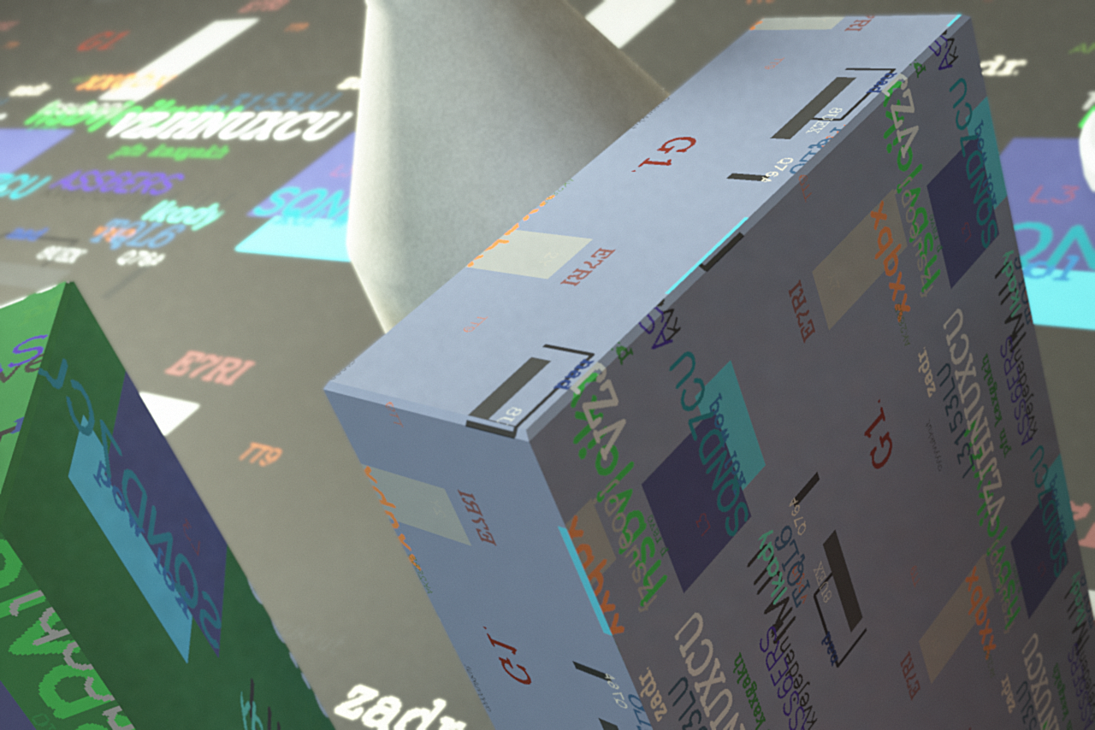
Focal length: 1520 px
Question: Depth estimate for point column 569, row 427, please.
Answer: Seen from the camera, point column 569, row 427 lies at a depth of 16.3cm.

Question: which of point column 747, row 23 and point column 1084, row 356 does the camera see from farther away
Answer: Of point column 747, row 23 and point column 1084, row 356, the more distant from the viewpoint is point column 747, row 23.

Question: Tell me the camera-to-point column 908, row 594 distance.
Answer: From the viewpoint of this photo, point column 908, row 594 is 21.9cm away.

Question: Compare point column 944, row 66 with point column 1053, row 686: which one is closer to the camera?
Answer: Depth-wise, of point column 944, row 66 and point column 1053, row 686, the nearer is point column 944, row 66.

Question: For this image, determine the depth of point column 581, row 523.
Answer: The camera sees point column 581, row 523 at a depth of 16.7cm.

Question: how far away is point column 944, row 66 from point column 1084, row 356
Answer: The distance separating point column 1084, row 356 and point column 944, row 66 is roughly 22.6cm.

